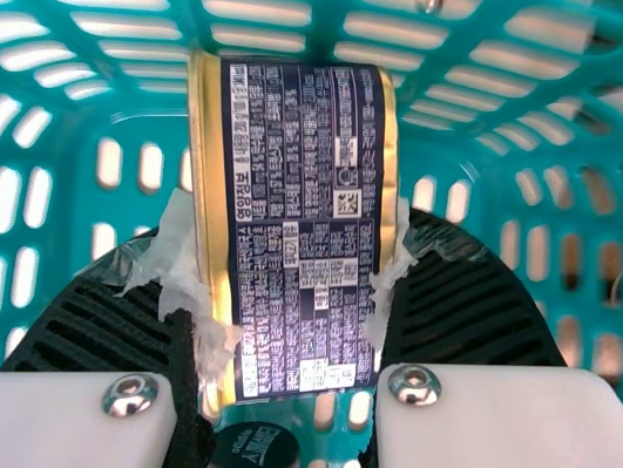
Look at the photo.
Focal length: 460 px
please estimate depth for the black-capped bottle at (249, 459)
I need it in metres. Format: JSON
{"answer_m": 0.188}
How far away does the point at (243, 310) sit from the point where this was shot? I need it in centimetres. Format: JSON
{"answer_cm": 10.8}
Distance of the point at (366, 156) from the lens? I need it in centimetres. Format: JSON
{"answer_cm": 10.5}
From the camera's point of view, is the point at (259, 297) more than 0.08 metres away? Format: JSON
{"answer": true}
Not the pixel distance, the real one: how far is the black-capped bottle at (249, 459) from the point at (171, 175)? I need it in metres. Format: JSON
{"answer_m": 0.124}
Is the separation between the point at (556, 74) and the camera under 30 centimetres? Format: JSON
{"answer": true}
